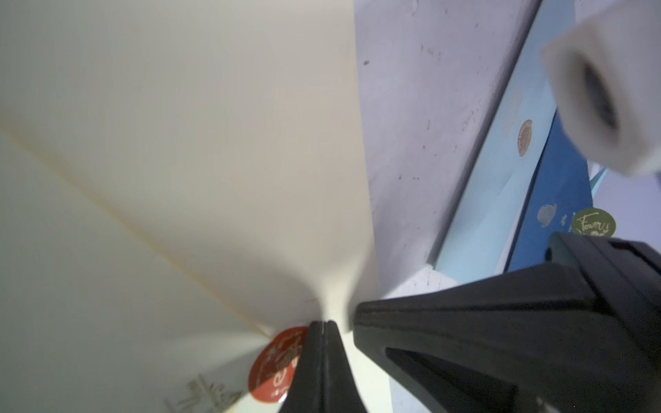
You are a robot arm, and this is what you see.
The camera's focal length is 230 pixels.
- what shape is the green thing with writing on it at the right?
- round, like an oval
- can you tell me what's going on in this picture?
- a black gripper is reaching down by a big cream paper-like item with a red round mark on it, with some blue items lying off to the right on a pale surface.
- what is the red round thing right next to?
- the black gripper fingers
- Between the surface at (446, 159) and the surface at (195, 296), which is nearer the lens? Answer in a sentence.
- Checking the surface at (195, 296) against the surface at (446, 159), the one with less depth is the surface at (195, 296).
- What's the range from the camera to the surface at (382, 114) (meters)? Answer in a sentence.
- From the lens, the surface at (382, 114) is about 0.094 m away.
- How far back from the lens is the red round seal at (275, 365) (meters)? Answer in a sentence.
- The image puts the red round seal at (275, 365) at a depth of 0.092 m.
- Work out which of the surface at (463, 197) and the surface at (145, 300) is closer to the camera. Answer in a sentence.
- In the depth comparison of the surface at (463, 197) and the surface at (145, 300), the closer one is the surface at (145, 300).
